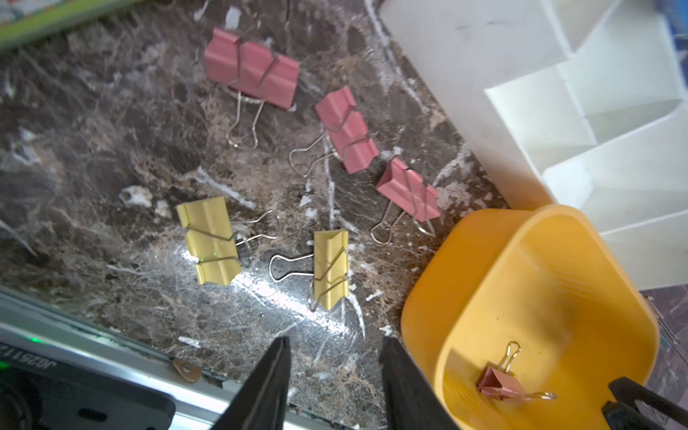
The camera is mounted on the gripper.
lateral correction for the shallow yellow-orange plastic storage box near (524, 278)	Right
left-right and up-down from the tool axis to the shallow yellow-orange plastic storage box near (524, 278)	Right: 197 mm; down: 81 mm
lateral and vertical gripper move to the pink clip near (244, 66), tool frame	Left: 51 mm; up: 96 mm
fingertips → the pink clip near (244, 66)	144 mm
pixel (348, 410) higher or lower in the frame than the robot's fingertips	Lower
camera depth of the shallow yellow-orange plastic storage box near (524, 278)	250 mm
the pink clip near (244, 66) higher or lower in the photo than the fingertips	Higher
